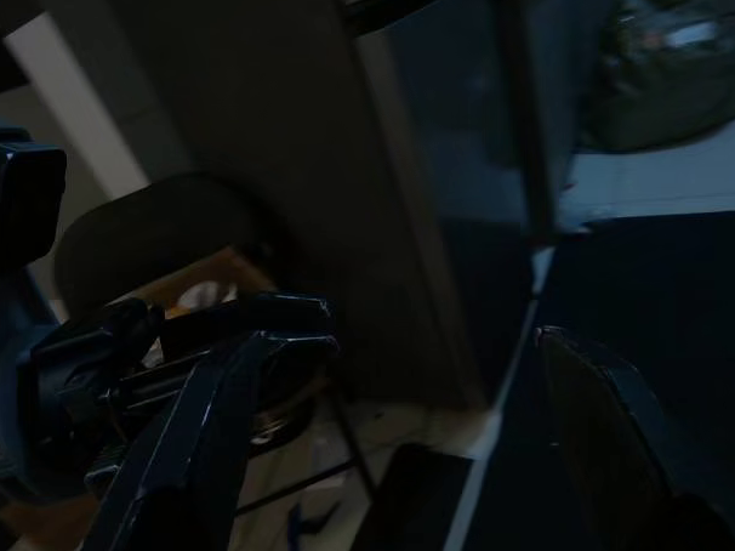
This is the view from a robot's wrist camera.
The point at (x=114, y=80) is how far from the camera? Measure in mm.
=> 889 millimetres
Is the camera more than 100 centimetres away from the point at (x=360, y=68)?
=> no
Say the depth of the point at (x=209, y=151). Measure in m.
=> 0.966 metres
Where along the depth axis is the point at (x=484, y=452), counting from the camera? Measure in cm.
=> 96.3 centimetres
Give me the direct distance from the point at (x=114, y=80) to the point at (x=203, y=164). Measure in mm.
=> 209 millimetres
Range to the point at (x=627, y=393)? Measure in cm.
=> 7.7 centimetres
